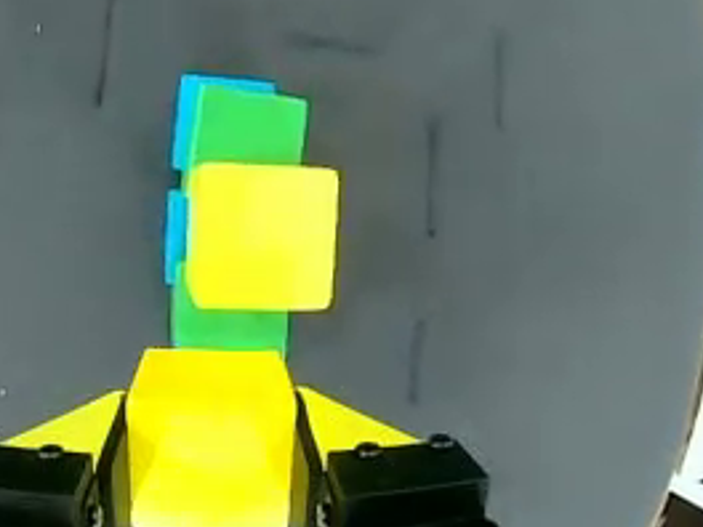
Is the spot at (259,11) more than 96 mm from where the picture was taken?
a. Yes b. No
a.
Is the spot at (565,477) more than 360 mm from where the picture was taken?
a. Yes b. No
b.
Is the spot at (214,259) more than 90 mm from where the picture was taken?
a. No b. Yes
b.
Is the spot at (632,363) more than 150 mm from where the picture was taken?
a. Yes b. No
a.
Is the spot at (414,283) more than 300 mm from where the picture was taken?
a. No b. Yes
a.
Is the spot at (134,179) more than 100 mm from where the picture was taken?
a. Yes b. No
a.
